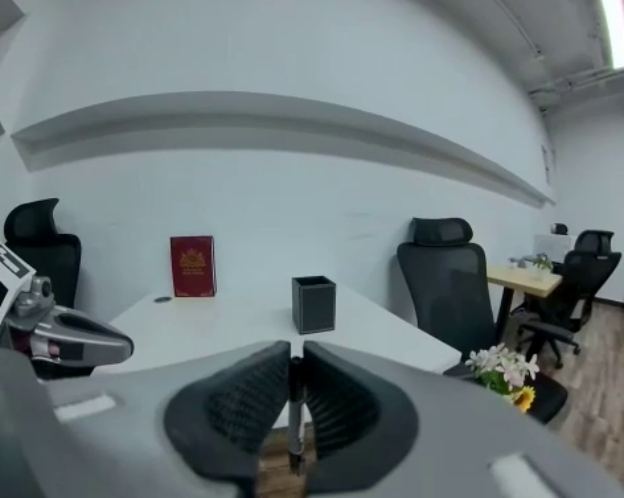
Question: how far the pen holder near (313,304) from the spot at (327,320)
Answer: About 5.4 cm, straight-line.

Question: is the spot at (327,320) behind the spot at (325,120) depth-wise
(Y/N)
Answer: N

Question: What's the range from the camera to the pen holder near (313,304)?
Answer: Roughly 43.5 cm from the viewpoint.

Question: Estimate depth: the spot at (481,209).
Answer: Approximately 127.7 cm.

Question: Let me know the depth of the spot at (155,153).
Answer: About 60.0 cm.

